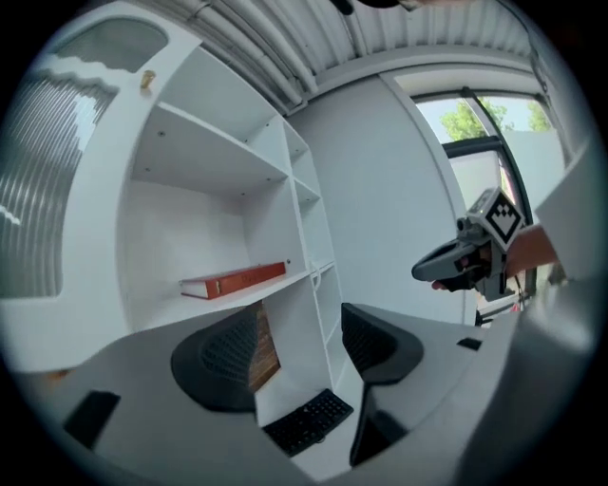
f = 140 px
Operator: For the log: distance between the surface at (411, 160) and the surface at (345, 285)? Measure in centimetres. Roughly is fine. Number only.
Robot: 95
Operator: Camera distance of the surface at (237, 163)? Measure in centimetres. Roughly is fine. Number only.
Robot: 32
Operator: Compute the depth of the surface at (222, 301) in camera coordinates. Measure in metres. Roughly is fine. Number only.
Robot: 0.20
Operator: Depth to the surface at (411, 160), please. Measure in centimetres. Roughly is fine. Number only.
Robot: 73
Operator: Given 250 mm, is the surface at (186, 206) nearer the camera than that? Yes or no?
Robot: No.
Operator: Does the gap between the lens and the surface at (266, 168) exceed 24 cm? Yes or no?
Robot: Yes.
